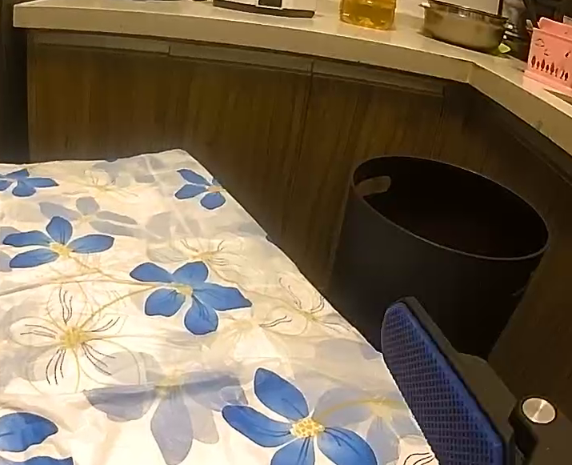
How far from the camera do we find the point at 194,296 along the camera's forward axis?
0.402 m

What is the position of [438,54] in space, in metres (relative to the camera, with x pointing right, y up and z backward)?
(0.325, 0.348, -0.939)

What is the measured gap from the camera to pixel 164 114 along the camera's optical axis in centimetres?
98.9

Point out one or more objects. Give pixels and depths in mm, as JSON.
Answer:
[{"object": "black round trash bin", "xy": [446, 258], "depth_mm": 402}]

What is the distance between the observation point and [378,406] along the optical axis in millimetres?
340

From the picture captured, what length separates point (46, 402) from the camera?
0.271 metres

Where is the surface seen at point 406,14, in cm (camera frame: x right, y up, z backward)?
(40.4, 66.0, -142.1)

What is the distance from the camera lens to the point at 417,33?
1.354 m

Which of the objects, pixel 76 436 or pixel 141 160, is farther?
pixel 141 160

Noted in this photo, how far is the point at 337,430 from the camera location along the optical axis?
313 millimetres

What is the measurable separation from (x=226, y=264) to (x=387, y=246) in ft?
0.490

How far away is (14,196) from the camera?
471 millimetres

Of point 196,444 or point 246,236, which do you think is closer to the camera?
point 196,444

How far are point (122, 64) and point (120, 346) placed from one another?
2.519ft

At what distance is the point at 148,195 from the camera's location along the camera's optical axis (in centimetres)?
56.4

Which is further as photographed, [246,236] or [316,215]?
[316,215]

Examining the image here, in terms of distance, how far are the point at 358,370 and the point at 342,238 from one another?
17.0 cm

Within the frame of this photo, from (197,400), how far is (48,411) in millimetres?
96
